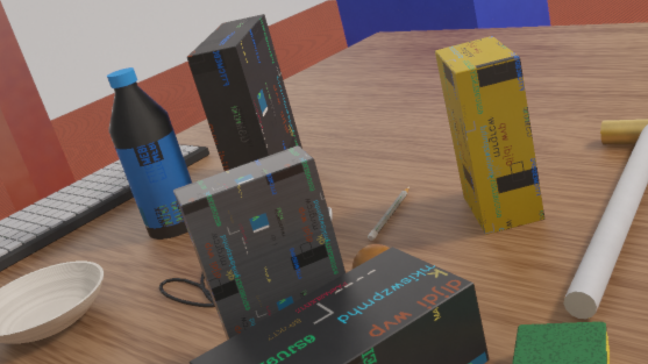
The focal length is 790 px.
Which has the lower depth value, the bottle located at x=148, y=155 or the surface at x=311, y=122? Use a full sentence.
Out of the bottle located at x=148, y=155 and the surface at x=311, y=122, closest to the camera is the bottle located at x=148, y=155.
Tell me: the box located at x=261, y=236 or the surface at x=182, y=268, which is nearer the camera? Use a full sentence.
Of the box located at x=261, y=236 and the surface at x=182, y=268, the one in front from the camera's view is the box located at x=261, y=236.
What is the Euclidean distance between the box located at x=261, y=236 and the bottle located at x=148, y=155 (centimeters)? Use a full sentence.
As the crow flies, the box located at x=261, y=236 to the bottle located at x=148, y=155 is 35.1 cm.
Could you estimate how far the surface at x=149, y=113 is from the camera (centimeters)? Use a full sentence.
From the lens, the surface at x=149, y=113 is about 88.0 cm away.
